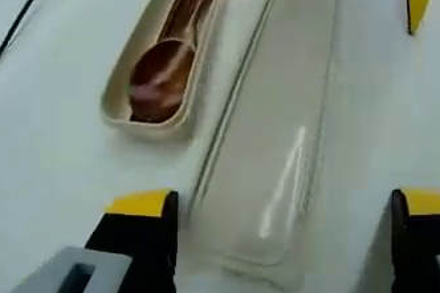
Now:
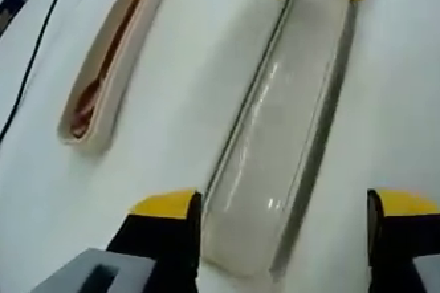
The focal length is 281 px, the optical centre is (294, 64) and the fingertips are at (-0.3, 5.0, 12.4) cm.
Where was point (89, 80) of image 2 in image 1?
[148, 43]
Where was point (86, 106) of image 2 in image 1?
[154, 78]
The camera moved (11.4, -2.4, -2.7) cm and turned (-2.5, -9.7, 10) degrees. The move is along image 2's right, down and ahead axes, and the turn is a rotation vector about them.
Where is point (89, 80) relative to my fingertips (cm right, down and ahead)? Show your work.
Match in image 1: (148, 43)
Lens distortion: too large to triangulate
Depth ≈ 20.2 cm
Right of the camera ≈ -18.3 cm
Down from the camera ≈ 1.4 cm
From the fingertips = (right, down, depth) - fingertips = (-18.3, 1.4, 20.2) - (-0.3, 5.0, 12.4) = (-18.0, -3.6, 7.8) cm
Would closing now pinch that exact spot? no
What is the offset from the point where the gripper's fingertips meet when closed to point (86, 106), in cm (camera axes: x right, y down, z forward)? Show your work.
Match in image 1: (154, 78)
Lens distortion: too large to triangulate
Depth ≈ 17.8 cm
Right of the camera ≈ -16.6 cm
Down from the camera ≈ 3.4 cm
From the fingertips = (right, down, depth) - fingertips = (-16.6, 3.4, 17.8) - (-0.3, 5.0, 12.4) = (-16.3, -1.6, 5.4) cm
Would closing now pinch that exact spot? no
